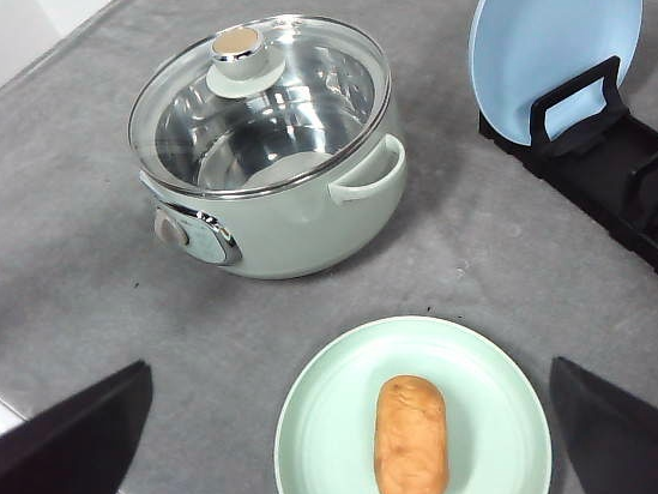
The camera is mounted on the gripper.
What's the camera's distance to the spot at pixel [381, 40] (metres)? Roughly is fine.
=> 0.74
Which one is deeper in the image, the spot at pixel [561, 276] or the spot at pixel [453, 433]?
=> spot at pixel [561, 276]
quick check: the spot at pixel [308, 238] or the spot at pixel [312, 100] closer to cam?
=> spot at pixel [308, 238]
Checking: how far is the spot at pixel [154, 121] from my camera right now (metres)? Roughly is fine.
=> 0.52
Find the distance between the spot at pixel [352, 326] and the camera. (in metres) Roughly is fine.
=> 0.49
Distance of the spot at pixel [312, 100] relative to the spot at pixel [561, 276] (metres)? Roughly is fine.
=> 0.31
